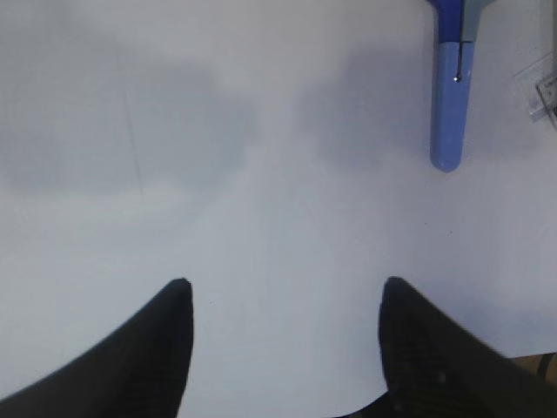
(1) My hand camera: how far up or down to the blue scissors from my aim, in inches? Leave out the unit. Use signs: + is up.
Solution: +3.1
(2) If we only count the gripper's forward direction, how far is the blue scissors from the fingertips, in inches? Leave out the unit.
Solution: 5.6
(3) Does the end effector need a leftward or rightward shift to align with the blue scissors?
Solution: right
